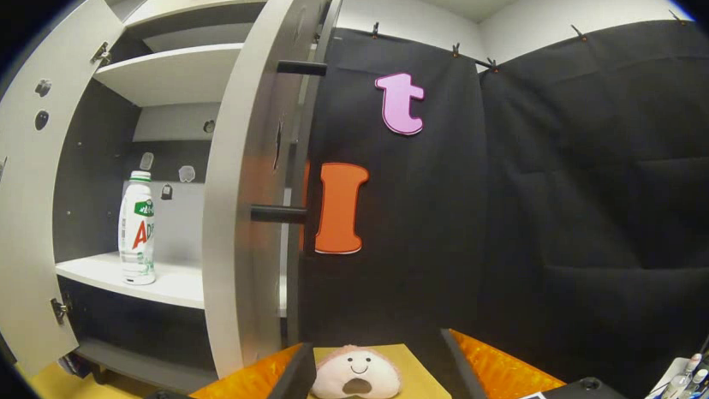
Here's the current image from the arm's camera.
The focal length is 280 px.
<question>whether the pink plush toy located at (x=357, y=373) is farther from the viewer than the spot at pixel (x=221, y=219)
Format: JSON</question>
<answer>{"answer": true}</answer>
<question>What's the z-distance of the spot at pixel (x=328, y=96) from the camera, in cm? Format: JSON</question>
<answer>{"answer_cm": 87.0}</answer>
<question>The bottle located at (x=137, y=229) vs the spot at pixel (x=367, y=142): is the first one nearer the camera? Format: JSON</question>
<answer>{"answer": true}</answer>
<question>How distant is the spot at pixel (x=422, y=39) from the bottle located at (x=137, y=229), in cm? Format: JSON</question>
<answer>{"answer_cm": 163.4}</answer>
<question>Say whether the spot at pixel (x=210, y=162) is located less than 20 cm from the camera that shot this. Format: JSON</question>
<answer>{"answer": true}</answer>
